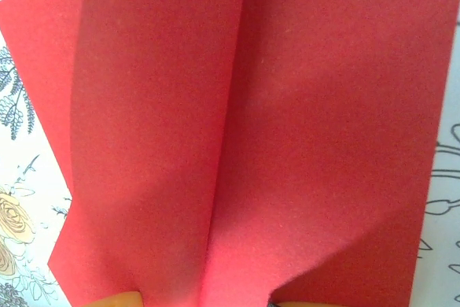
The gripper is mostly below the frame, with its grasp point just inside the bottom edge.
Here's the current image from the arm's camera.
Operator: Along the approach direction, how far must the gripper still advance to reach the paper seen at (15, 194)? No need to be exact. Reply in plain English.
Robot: Looks like 4 centimetres.
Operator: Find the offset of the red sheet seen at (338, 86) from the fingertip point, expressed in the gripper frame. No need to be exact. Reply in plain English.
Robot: 2 centimetres to the right, 6 centimetres up and 1 centimetre back, relative to the hand.
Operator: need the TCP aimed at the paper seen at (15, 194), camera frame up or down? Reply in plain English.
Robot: Up, toward the paper seen at (15, 194).
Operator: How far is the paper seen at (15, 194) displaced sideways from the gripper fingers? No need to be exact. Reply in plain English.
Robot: Maybe 8 centimetres to the left.
